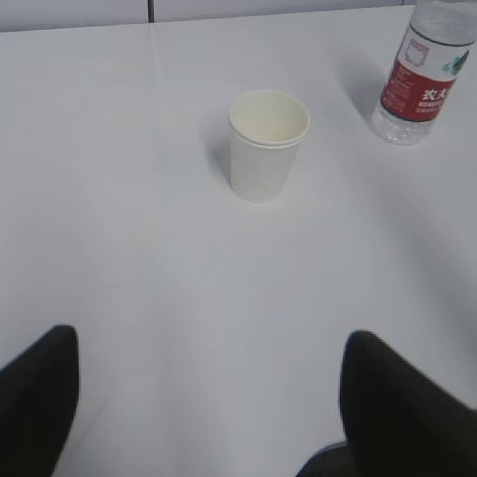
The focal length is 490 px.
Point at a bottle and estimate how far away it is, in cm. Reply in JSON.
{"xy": [424, 74], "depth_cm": 42.9}
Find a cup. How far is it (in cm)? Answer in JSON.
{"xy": [266, 144], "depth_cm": 38.7}
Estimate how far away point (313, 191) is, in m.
0.461
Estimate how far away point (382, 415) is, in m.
0.096
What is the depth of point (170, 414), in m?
0.322
